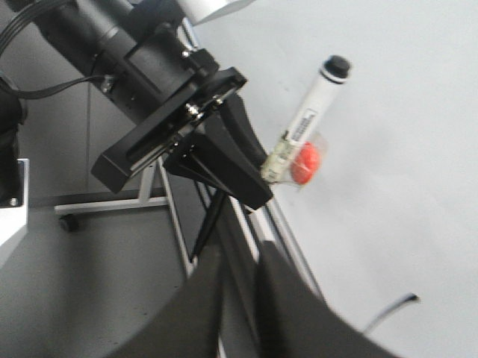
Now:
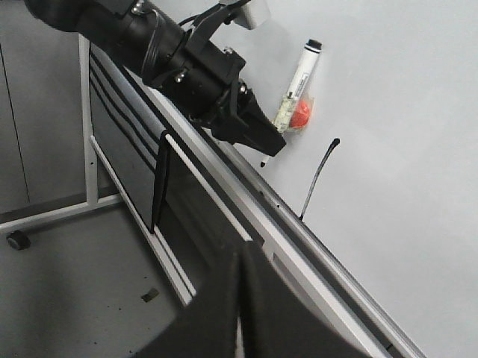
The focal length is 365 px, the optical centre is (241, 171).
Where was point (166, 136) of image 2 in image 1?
hidden
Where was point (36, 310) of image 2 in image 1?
[69, 296]
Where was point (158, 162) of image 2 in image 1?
[211, 204]
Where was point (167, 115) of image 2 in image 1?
hidden
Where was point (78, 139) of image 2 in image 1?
hidden
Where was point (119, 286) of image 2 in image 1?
[149, 291]
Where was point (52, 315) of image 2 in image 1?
[83, 305]
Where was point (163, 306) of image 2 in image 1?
hidden
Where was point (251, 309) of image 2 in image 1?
on the gripper
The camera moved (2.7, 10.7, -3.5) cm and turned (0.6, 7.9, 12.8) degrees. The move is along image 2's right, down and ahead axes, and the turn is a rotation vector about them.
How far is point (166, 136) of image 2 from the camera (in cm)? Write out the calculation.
Same point in image 1: hidden, so can't triangulate
Depth: about 65.1 cm
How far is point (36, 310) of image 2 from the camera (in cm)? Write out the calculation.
Same point in image 1: (69, 296)
Lens distortion: small
Corrected for the turn = (69, 296) rotated by (-0.6, -7.9, -12.8) degrees = (39, 353)
Disparity in y = 353 - 310 = 43 px
Pixels from centre = 353 - 171 = 182 px
Depth = (focal length * move down - pixels from centre * move ahead) / disparity = (365 * 10.7 - 182 * (-3.5)) / 43 = (3905.5 - (-637)) / 43 = 4542.5 / 43 = 105.6 cm
